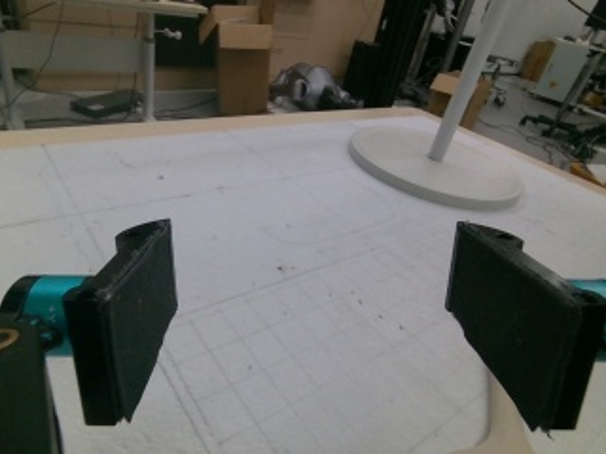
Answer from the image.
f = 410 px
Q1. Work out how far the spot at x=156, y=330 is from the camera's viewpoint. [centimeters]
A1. 8.6 centimeters

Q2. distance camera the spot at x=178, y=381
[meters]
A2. 0.202 meters

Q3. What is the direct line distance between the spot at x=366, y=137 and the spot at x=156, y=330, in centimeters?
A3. 48.5 centimeters

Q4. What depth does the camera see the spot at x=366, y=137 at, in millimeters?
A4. 537 millimeters

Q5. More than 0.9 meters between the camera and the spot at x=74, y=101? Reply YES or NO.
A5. YES

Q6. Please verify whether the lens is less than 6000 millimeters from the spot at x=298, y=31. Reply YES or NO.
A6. YES

